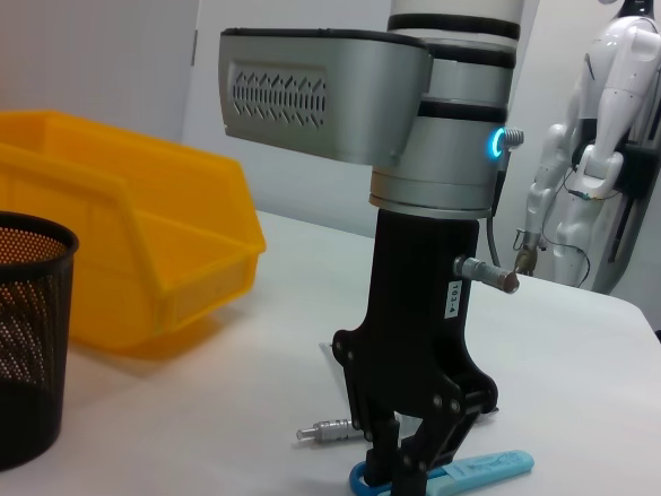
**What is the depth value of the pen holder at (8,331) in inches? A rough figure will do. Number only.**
12

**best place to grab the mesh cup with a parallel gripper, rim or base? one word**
Rim

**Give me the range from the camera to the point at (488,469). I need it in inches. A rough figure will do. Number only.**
15

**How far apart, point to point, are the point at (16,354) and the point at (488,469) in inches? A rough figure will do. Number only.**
10

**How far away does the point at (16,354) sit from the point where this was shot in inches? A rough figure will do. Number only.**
12

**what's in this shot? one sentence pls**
A black and silver robot gripper is reaching down to a light blue-handled item on a white table, with a yellow plastic bin and a black mesh cup to the left and white robot arms in the background.

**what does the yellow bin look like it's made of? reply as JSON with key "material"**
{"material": "plastic"}

